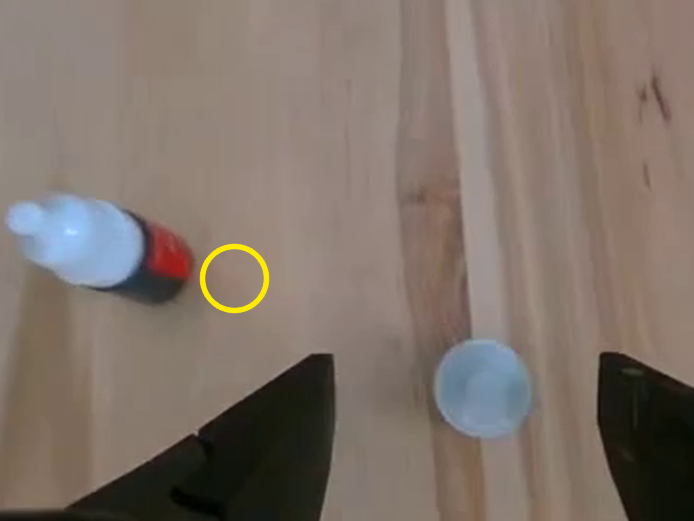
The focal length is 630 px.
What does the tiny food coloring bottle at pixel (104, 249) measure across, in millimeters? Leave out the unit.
17
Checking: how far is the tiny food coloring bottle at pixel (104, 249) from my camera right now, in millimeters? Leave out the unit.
121
